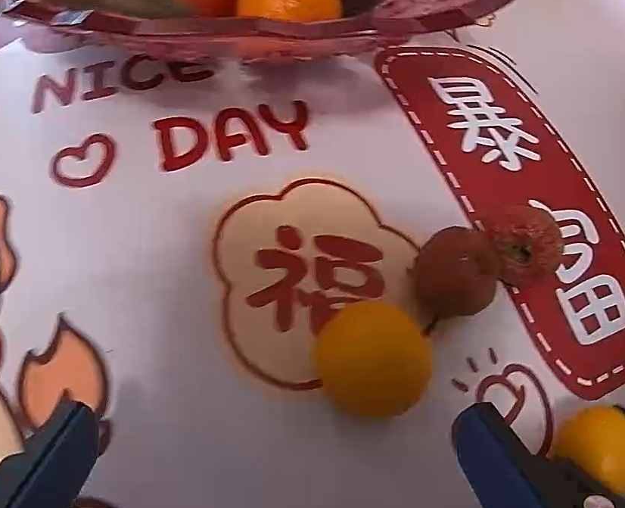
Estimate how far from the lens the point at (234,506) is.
It's roughly 12.0 centimetres from the lens.
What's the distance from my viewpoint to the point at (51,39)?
The point at (51,39) sits about 22.1 centimetres away.
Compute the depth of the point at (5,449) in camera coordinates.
The depth is 11.4 centimetres.
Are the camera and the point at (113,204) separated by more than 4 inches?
Yes.
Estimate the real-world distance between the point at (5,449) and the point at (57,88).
roughly 17.3 centimetres
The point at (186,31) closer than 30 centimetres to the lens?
Yes.
